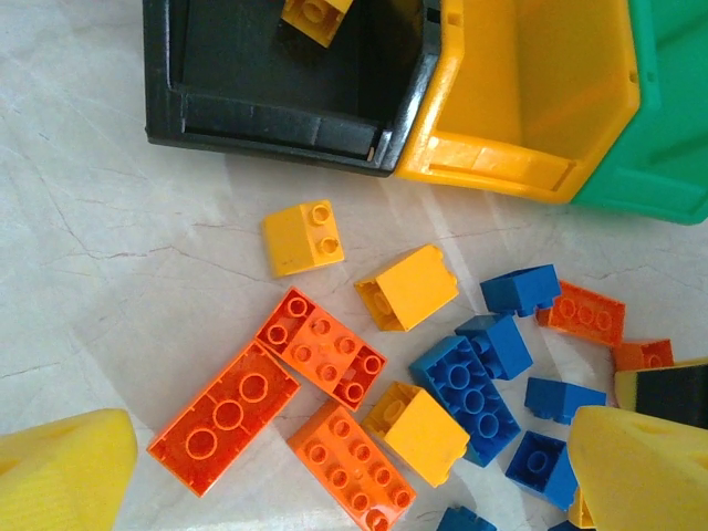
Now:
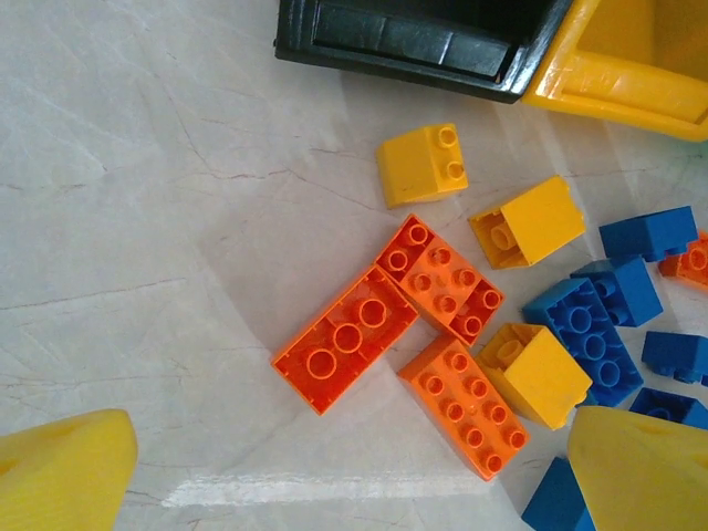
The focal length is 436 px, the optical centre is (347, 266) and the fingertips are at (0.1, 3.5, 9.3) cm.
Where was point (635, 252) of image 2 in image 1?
[510, 308]
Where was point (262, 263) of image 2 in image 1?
[144, 342]
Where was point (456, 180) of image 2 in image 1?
[330, 255]
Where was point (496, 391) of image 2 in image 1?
[380, 453]
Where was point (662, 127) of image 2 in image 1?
[524, 194]
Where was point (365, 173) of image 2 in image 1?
[250, 246]
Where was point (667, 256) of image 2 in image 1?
[538, 309]
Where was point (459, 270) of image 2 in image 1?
[340, 339]
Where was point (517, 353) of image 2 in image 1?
[398, 415]
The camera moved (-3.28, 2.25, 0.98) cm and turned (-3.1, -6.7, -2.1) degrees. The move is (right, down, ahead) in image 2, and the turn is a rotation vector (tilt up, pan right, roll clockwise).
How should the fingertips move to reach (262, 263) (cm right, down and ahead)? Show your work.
Match in image 1: (144, 342)
Lens distortion: small
Without the rotation = (144, 342) rotated by (3.1, 6.7, 2.1) degrees = (202, 309)
Shift in x = 202 − 262 = -60 px
Pixels from centre = 202 − 347 = -145 px
Depth = (focal length × move right − pixels from centre × move ahead) ÷ shift = (436 × (-3.28) − (-145) × 0.98) ÷ (-60) = (-1430.08 − (-142.1)) ÷ (-60) = -1287.98 ÷ (-60) = 21.5 cm
Right of the camera = (x − centre x) × depth ÷ focal length = (262 − 347) × 21.5 ÷ 436 = -4.2 cm
Down from the camera = (y − centre y) × depth ÷ focal length = (263 − 266) × 21.5 ÷ 436 = -0.1 cm
Offset = (right, down, depth) − fingertips = (-4.2, -0.1, 21.5) − (0.1, 3.5, 9.3) = (-4.3, -3.6, 12.2) cm
Is that point where the fingertips would close? no
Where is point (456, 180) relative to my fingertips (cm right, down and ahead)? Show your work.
Match in image 1: (330, 255)
Lens distortion: small
Without the rotation = (330, 255) rotated by (3.1, 6.7, 2.1) degrees = (382, 232)
Shift in x = 382 − 456 = -74 px
Pixels from centre = 382 − 347 = 35 px
Depth = (focal length × move right − pixels from centre × move ahead) ÷ shift = (436 × (-3.28) − 35 × 0.98) ÷ (-74) = (-1430.08 − 34.3) ÷ (-74) = -1464.38 ÷ (-74) = 19.8 cm
Right of the camera = (x − centre x) × depth ÷ focal length = (456 − 347) × 19.8 ÷ 436 = 5.0 cm
Down from the camera = (y − centre y) × depth ÷ focal length = (180 − 266) × 19.8 ÷ 436 = -3.9 cm
Offset = (right, down, depth) − fingertips = (5.0, -3.9, 19.8) − (0.1, 3.5, 9.3) = (4.9, -7.4, 10.5) cm
Is that point where the fingertips would close? no
